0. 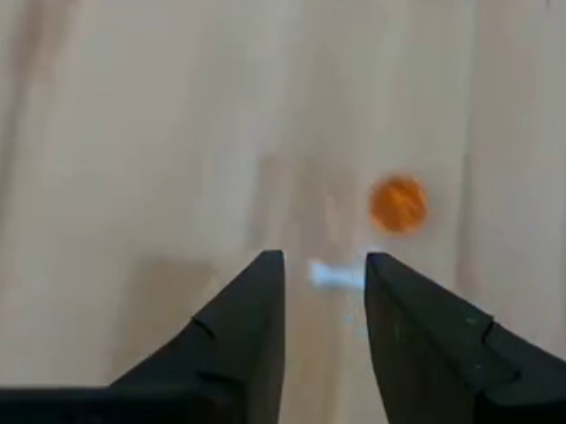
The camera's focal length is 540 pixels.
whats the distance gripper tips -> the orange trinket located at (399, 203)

11.9 centimeters

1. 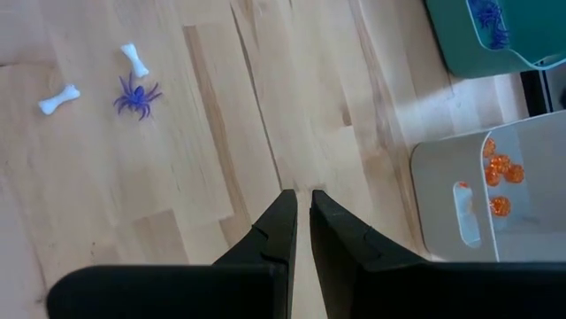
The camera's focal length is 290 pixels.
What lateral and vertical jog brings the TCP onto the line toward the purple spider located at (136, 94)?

11.7 centimeters left, 2.5 centimeters up

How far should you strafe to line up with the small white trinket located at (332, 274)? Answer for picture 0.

1.1 centimeters right

